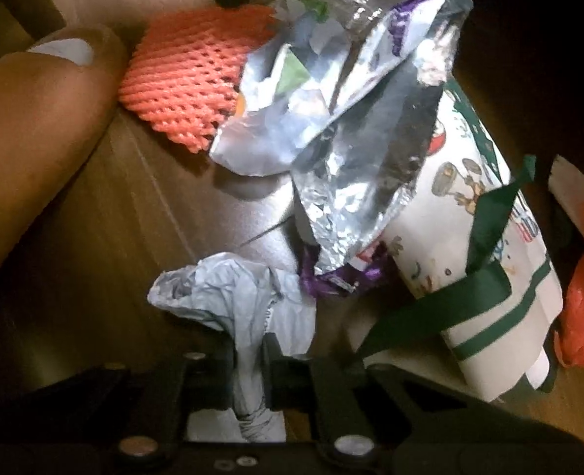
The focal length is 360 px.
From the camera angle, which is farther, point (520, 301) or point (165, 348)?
point (165, 348)

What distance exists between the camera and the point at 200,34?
0.20m

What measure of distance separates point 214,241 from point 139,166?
7.5cm

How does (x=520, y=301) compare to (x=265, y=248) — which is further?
(x=265, y=248)

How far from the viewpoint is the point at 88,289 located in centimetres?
21.2

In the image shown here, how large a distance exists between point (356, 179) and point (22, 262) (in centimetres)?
23.0

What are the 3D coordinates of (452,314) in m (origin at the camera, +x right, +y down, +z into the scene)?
(0.074, 0.034, 0.153)

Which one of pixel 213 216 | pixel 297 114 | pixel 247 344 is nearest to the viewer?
pixel 247 344

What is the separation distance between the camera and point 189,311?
0.15m

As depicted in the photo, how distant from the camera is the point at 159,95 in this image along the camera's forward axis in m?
0.20

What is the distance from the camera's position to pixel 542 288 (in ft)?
0.58

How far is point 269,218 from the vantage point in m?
0.22

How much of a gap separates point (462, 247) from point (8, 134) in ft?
0.74

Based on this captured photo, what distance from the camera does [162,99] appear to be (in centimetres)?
20.2

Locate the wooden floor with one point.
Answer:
(98,225)

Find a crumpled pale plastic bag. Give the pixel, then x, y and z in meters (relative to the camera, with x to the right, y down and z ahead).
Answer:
[236, 294], at (-0.022, 0.022, 0.141)

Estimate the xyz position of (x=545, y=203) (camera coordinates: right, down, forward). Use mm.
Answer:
(197, -28, 232)

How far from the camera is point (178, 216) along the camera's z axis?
0.729ft

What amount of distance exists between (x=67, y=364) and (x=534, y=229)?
12.34 inches
